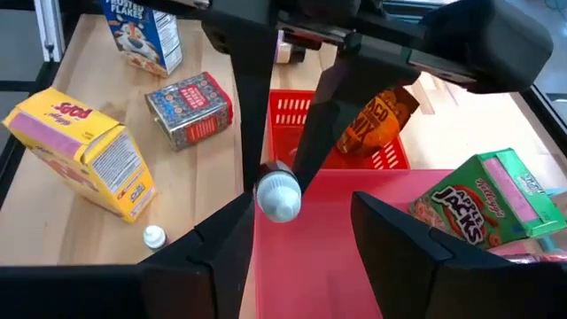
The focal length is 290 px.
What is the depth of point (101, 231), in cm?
28.7
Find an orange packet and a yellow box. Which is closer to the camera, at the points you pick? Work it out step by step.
Orange packet: pixel (372, 120), depth ≈ 32.6 cm
Yellow box: pixel (81, 151), depth ≈ 19.5 cm
Comparison: 19.5 < 32.6
Closer: yellow box
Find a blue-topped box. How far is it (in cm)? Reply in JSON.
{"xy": [142, 35], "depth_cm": 35.4}
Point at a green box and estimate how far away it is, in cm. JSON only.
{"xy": [483, 209], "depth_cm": 24.7}
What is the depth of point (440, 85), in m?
0.478
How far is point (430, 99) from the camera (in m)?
0.456
